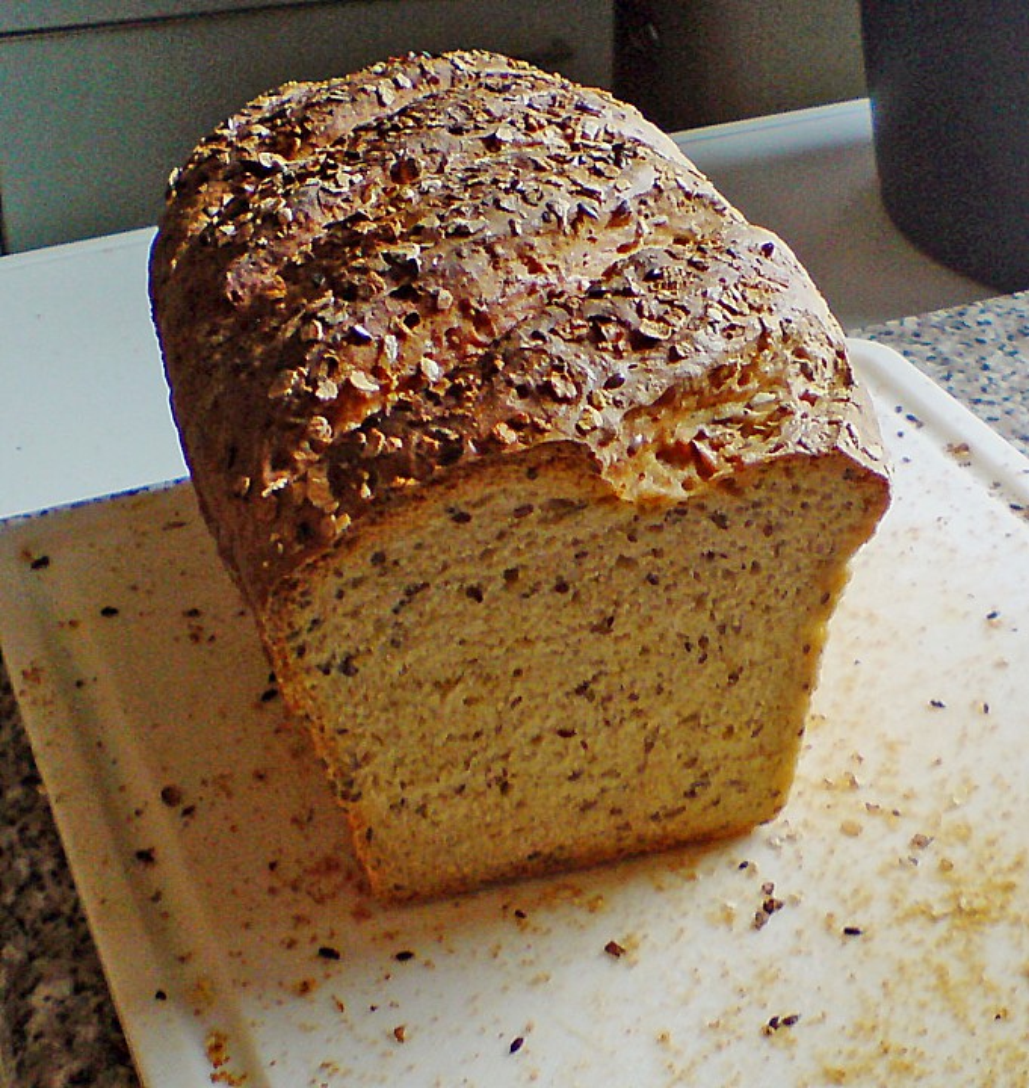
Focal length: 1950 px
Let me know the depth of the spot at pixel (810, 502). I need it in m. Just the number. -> 0.391
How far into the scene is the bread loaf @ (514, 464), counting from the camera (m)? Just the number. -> 0.368
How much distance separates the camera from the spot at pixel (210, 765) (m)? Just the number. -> 0.446
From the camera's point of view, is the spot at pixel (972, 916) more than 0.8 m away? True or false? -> False.
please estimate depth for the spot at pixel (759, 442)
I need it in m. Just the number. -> 0.382
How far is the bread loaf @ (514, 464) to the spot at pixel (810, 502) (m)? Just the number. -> 0.064
